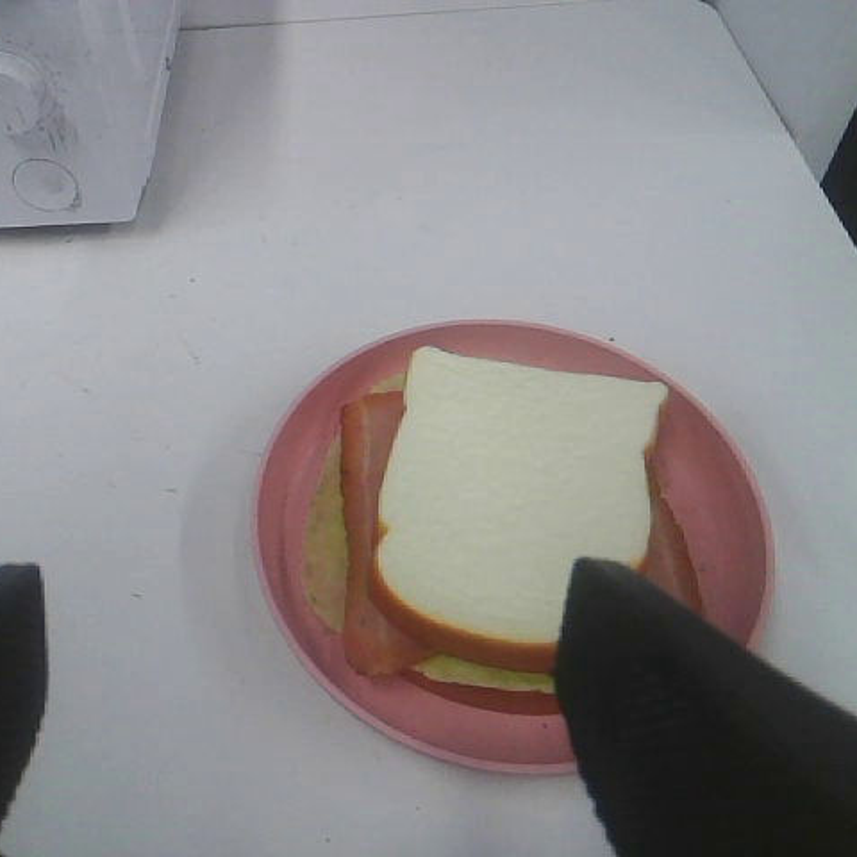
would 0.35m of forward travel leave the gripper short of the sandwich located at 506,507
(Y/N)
N.
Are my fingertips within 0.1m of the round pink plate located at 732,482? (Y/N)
N.
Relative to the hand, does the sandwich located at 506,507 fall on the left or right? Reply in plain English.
From the hand's current position, the sandwich located at 506,507 is to the right.
